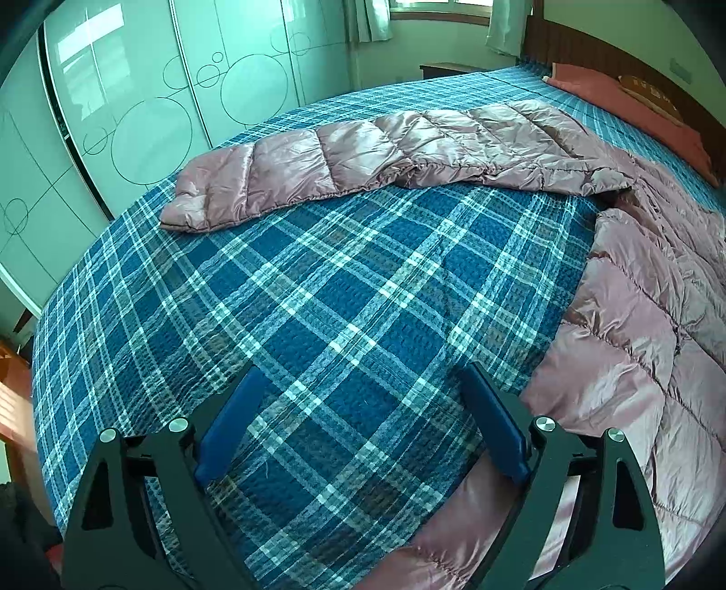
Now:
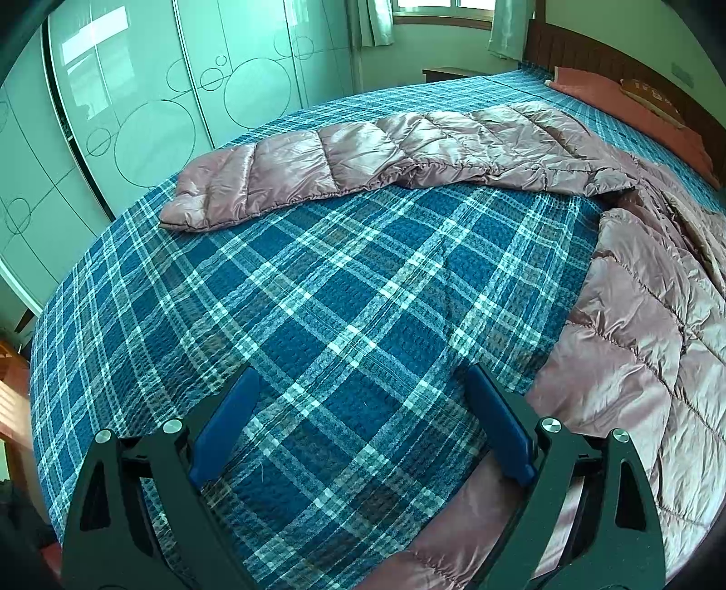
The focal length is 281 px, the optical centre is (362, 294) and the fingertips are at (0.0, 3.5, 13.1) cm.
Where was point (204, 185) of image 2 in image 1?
[204, 186]
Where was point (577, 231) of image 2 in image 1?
[574, 230]
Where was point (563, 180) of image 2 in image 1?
[560, 180]
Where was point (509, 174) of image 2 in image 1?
[506, 174]
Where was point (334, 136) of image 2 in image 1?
[332, 135]
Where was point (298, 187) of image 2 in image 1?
[297, 188]
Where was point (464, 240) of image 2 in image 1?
[462, 240]
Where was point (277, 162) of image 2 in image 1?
[276, 163]
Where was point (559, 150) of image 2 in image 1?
[556, 150]
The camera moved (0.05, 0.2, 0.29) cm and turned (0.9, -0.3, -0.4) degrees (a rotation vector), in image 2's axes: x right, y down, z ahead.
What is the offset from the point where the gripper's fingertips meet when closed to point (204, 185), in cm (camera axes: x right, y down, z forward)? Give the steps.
Same point in image 1: (204, 186)
Lens distortion: too large to triangulate
Depth by eye ≈ 18.7 cm
Right of the camera ≈ -12.6 cm
Down from the camera ≈ -8.7 cm
Offset = (right, down, depth) − fingertips = (-12.6, -8.7, 18.7) − (0.0, 3.5, 13.1) = (-12.6, -12.2, 5.6) cm
Between the fingers? no
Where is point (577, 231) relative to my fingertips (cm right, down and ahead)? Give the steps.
Same point in image 1: (574, 230)
Lens distortion: too large to triangulate
Depth by eye ≈ 15.2 cm
Right of the camera ≈ 15.3 cm
Down from the camera ≈ -4.5 cm
Offset = (right, down, depth) − fingertips = (15.3, -4.5, 15.2) − (0.0, 3.5, 13.1) = (15.3, -8.0, 2.1) cm
Between the fingers? no
